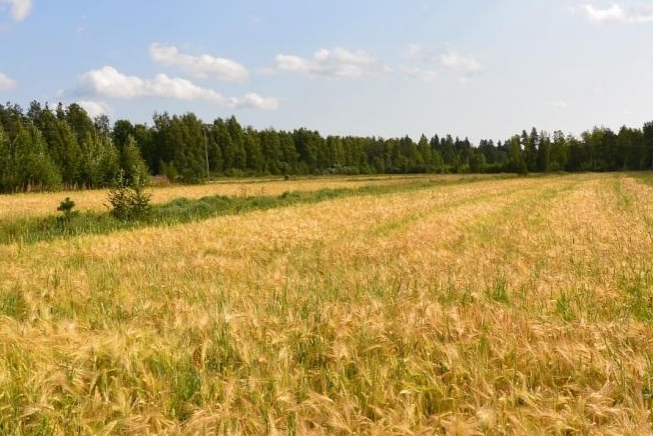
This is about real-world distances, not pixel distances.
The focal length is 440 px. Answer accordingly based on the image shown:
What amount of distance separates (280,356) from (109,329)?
1.84 m

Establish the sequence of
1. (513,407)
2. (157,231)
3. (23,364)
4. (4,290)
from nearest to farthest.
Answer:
(513,407) → (23,364) → (4,290) → (157,231)

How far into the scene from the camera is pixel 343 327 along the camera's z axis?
3.89 metres

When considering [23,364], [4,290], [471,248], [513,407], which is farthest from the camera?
[471,248]

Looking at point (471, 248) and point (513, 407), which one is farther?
point (471, 248)

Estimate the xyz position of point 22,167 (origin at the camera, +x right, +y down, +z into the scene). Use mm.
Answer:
(-37234, -6184, 54669)

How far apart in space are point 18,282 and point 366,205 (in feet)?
59.2

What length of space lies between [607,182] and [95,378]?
52.7 metres

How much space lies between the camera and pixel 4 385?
9.57 feet

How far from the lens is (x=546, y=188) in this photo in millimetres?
37317

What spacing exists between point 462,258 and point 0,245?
10.9 metres

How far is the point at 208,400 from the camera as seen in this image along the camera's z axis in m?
2.85

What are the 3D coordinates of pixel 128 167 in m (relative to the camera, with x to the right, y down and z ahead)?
(-31.08, -7.92, 69.87)

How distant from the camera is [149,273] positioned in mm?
6846

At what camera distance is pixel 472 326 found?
3711mm

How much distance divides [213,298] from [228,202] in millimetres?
22658

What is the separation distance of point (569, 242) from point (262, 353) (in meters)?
7.60

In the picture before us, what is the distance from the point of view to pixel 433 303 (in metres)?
4.33

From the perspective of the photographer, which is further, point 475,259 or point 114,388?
point 475,259

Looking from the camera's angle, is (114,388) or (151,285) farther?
(151,285)

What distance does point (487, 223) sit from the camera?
13809mm

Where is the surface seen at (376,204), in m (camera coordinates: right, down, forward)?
(2.67, -0.72, 23.49)

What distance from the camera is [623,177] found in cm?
6034
